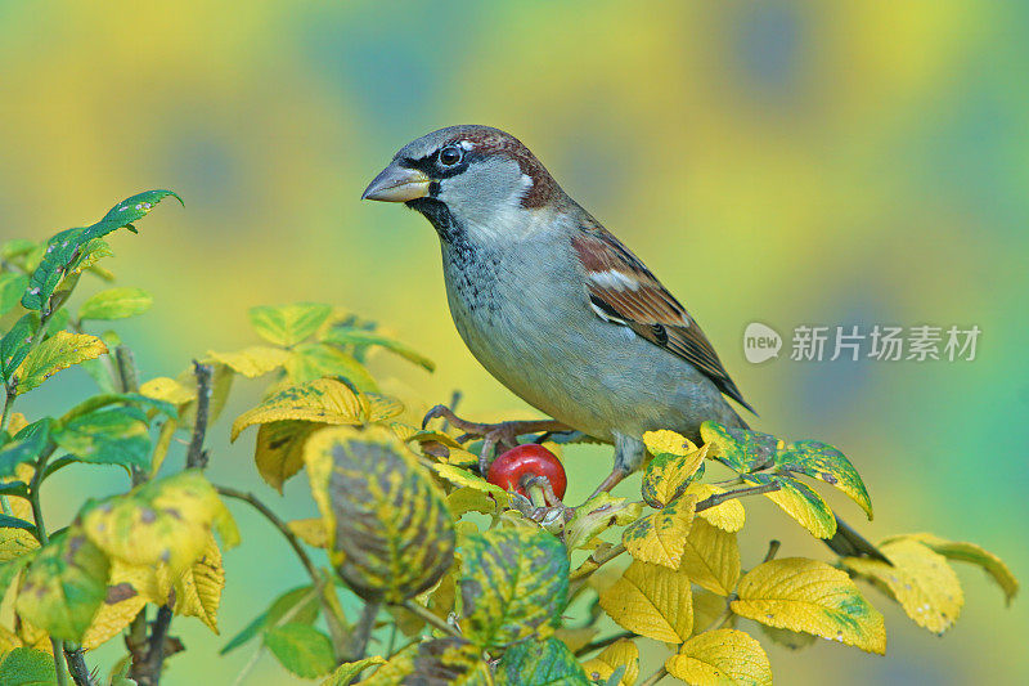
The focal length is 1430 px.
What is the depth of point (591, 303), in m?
0.29
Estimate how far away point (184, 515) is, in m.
0.16
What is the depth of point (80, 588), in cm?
16.3
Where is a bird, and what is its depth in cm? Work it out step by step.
Position in the image: (555, 303)
Edge pixels: (412, 144), (697, 442)
Span in pixels = √((697 - 412)² + (442 - 144)²) = 412 px
Physical span ≈ 8.3 cm
Distance = focal length · physical span / span in pixels = 1430 · 8.3 / 412 = 28.8 cm
